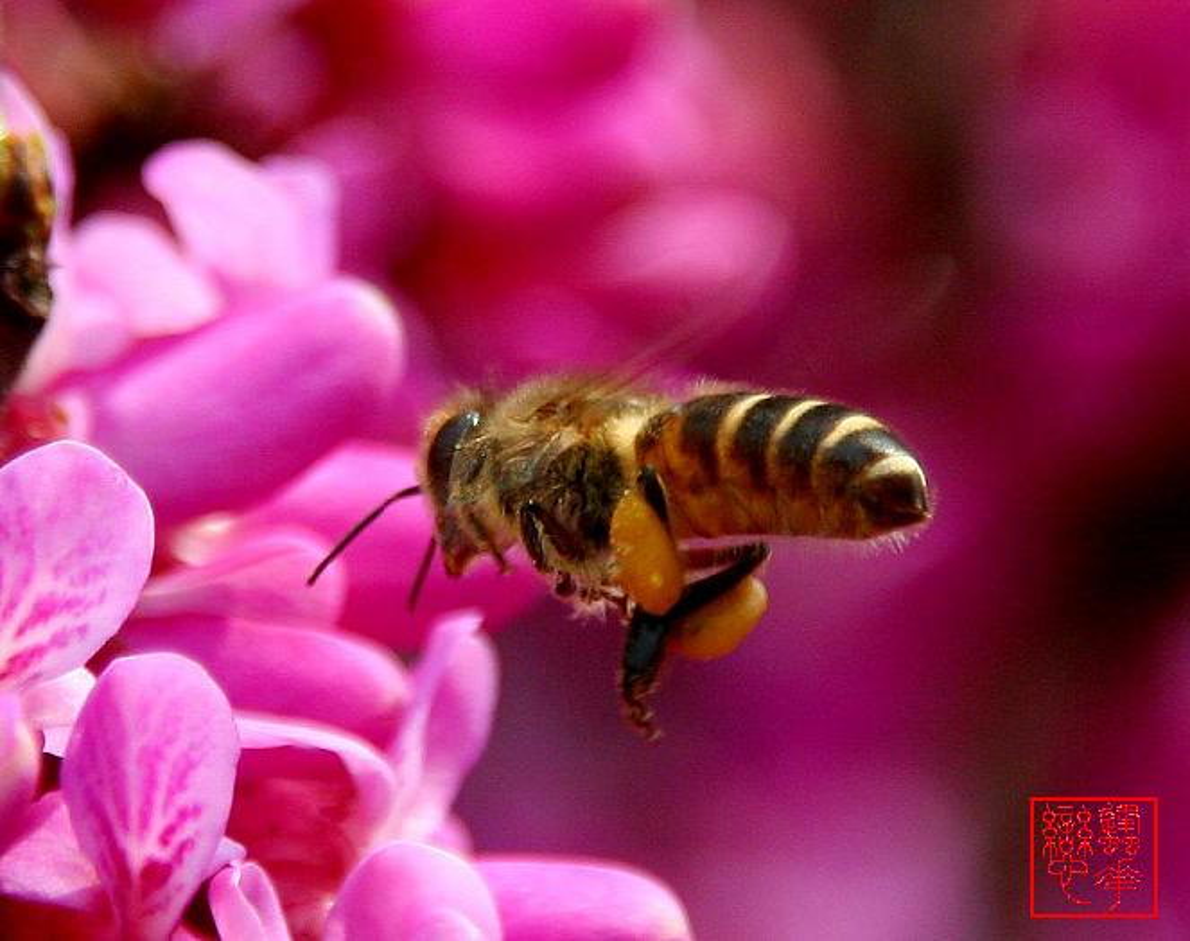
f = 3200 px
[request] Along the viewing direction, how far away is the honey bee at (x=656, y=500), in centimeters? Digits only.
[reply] 7.5
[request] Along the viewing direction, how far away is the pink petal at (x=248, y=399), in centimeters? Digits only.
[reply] 7.5
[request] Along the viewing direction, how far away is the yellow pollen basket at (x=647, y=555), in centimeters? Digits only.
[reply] 7.5
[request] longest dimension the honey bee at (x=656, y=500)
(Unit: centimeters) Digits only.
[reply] 1.3
